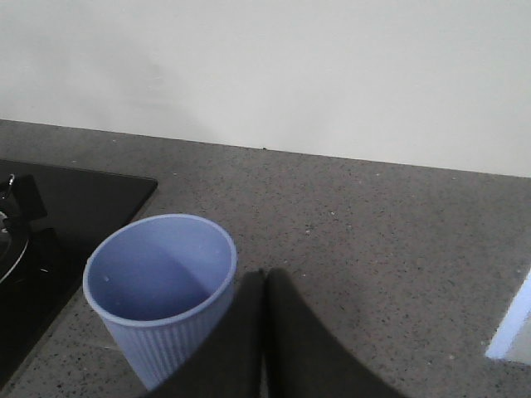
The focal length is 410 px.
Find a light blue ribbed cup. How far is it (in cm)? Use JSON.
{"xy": [158, 278], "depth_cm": 26.9}
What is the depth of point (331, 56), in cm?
44.4
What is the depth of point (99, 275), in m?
0.228
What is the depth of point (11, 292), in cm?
33.9
